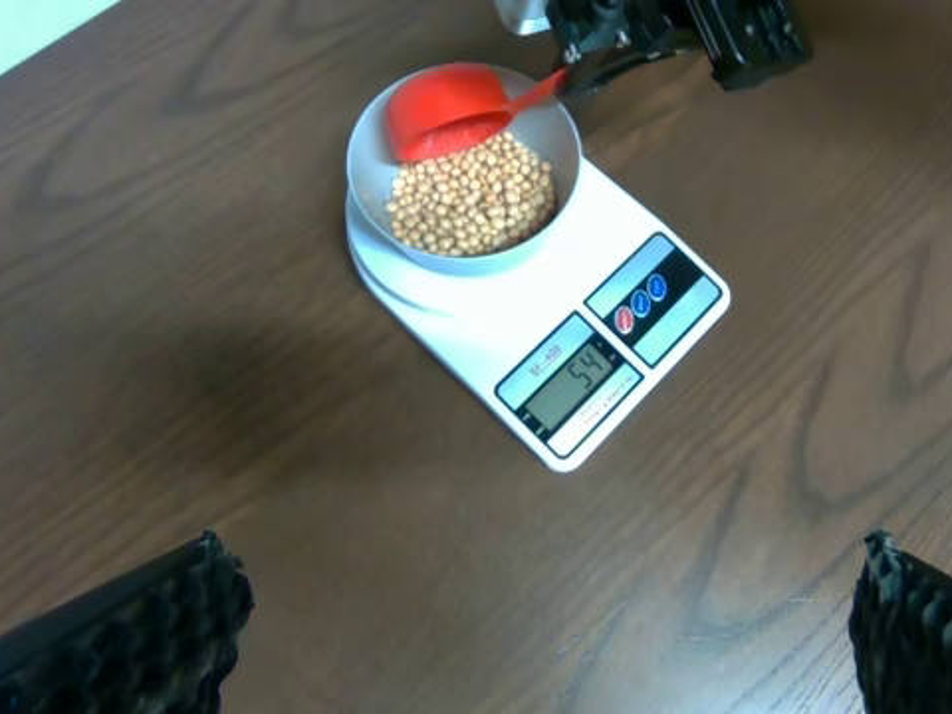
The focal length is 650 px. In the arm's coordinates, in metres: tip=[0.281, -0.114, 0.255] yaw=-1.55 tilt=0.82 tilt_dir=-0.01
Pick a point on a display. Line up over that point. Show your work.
Display: at (586, 369)
Spot straight below the gripper: (539, 596)
Error right in the image ≈ 0.024 m
Error up in the image ≈ 0.120 m
Image right, in the arm's axes = (cos(yaw), sin(yaw)) = (cos(-1.55), sin(-1.55)) = (0.021, -1.000)
Image up, in the arm's axes = (-sin(yaw), cos(yaw)) = (1.000, 0.021)
Move = error right * image right + error up * image up = 0.024 * (0.021, -1.000) + 0.120 * (1.000, 0.021) = (0.121, -0.021) m
Target = tip + move = (0.281, -0.114) + (0.121, -0.021) = (0.402, -0.135) m
Distance to move = sqrt(0.121^2 + (-0.021)^2) = 0.123 m
Lined up to begin with (within 0.02 m)? 0.123 >= 0.02, so no
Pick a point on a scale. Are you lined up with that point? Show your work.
Scale: at (560, 334)
Spot straight below the gripper: (539, 596)
Error right in the image ≈ 0.010 m
Error up in the image ≈ 0.140 m
Image right, in the arm's axes = (cos(yaw), sin(yaw)) = (cos(-1.55), sin(-1.55)) = (0.021, -1.000)
Image up, in the arm's axes = (-sin(yaw), cos(yaw)) = (1.000, 0.021)
Move = error right * image right + error up * image up = 0.010 * (0.021, -1.000) + 0.140 * (1.000, 0.021) = (0.140, -0.007) m
Target = tip + move = (0.281, -0.114) + (0.140, -0.007) = (0.421, -0.121) m
Distance to move = sqrt(0.140^2 + (-0.007)^2) = 0.140 m
Lined up (within 0.02 m)? 0.140 >= 0.02, so no
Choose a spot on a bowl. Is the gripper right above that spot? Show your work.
Bowl: at (542, 127)
Spot straight below the gripper: (539, 596)
Error right in the image ≈ -0.002 m
Error up in the image ≈ 0.243 m
Image right, in the arm's axes = (cos(yaw), sin(yaw)) = (cos(-1.55), sin(-1.55)) = (0.021, -1.000)
Image up, in the arm's axes = (-sin(yaw), cos(yaw)) = (1.000, 0.021)
Move = error right * image right + error up * image up = -0.002 * (0.021, -1.000) + 0.243 * (1.000, 0.021) = (0.243, 0.007) m
Target = tip + move = (0.281, -0.114) + (0.243, 0.007) = (0.524, -0.107) m
Distance to move = sqrt(0.243^2 + 0.007^2) = 0.243 m
Lined up (within 0.02 m)? 0.243 >= 0.02, so no
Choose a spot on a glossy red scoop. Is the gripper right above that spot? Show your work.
Glossy red scoop: at (451, 108)
Spot straight below the gripper: (539, 596)
Error right in the image ≈ -0.045 m
Error up in the image ≈ 0.211 m
Image right, in the arm's axes = (cos(yaw), sin(yaw)) = (cos(-1.55), sin(-1.55)) = (0.021, -1.000)
Image up, in the arm's axes = (-sin(yaw), cos(yaw)) = (1.000, 0.021)
Move = error right * image right + error up * image up = -0.045 * (0.021, -1.000) + 0.211 * (1.000, 0.021) = (0.210, 0.049) m
Target = tip + move = (0.281, -0.114) + (0.210, 0.049) = (0.491, -0.065) m
Distance to move = sqrt(0.210^2 + 0.049^2) = 0.216 m
Lined up (within 0.02 m)? 0.216 >= 0.02, so no
